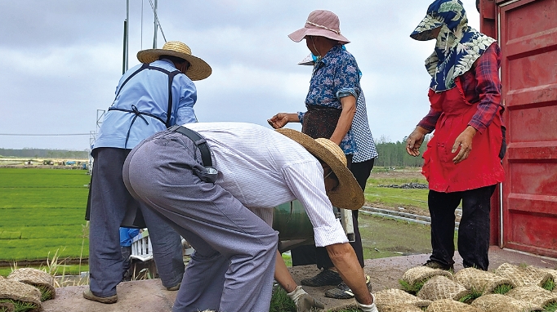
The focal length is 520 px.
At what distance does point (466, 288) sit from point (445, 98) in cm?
132

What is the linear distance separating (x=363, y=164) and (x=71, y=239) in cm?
1129

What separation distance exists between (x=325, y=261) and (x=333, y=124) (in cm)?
99

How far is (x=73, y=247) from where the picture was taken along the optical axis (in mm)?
11573

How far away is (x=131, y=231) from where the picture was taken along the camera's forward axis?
19.2 feet

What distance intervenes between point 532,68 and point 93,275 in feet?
12.3

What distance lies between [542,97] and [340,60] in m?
1.91

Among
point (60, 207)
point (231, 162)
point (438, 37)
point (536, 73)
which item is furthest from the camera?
point (60, 207)

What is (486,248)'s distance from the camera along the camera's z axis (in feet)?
11.5

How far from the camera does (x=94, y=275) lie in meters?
3.18

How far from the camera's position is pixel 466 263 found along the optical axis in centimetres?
356

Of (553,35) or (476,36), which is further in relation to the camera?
(553,35)

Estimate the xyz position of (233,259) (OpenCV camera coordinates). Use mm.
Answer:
(-216, 492, 2449)

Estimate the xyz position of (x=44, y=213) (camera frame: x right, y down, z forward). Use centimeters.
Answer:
(-898, 221, 1959)

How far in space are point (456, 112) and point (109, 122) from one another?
2.33m

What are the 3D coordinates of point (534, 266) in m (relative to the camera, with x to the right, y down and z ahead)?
(1.78, 0.77, 3.62)

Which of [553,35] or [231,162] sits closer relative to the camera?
[231,162]

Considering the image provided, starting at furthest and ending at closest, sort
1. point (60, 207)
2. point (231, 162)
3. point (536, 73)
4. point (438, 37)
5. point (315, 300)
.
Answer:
point (60, 207) > point (536, 73) > point (438, 37) > point (315, 300) > point (231, 162)

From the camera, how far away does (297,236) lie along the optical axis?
3.33 m

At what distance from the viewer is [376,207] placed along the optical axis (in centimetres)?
1502

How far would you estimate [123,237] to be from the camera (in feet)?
17.9

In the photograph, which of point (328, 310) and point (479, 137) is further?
point (479, 137)

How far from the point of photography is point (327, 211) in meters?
2.37
